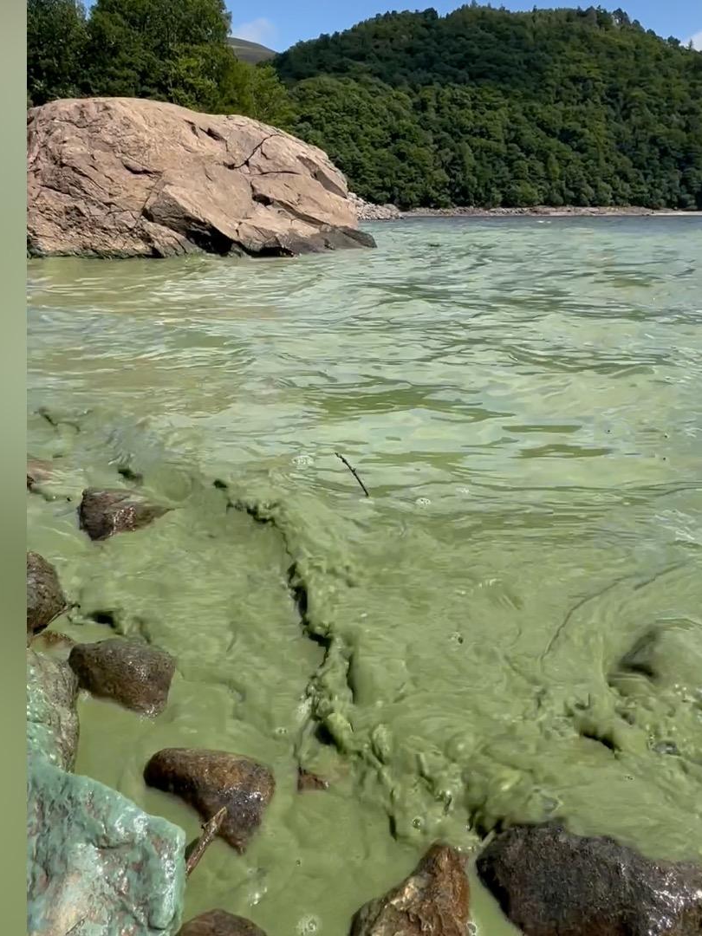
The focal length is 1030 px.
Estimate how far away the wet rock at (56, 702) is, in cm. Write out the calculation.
Opposite edges: (54, 657), (54, 766)
True size ~ 23.0 cm
Size in pixels = 766 - 657 = 109 px
Depth = focal length * true size / size in pixels = 1030 * 23.0 / 109 = 217.3 cm
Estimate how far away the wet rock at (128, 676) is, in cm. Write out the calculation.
Opposite edges: (69, 652), (170, 690)
True size ~ 25.1 cm
Size in pixels = sqrt((170 - 69)**2 + (690 - 652)**2) = 108 px
Depth = focal length * true size / size in pixels = 1030 * 25.1 / 108 = 239.4 cm
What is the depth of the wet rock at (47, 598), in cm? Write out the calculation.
Opposite edges: (35, 552), (35, 635)
True size ~ 21.4 cm
Size in pixels = 635 - 552 = 83 px
Depth = focal length * true size / size in pixels = 1030 * 21.4 / 83 = 265.6 cm
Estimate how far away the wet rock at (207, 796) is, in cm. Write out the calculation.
Opposite edges: (154, 753), (258, 830)
True size ~ 25.5 cm
Size in pixels = sqrt((258 - 154)**2 + (830 - 753)**2) = 129 px
Depth = focal length * true size / size in pixels = 1030 * 25.5 / 129 = 203.6 cm
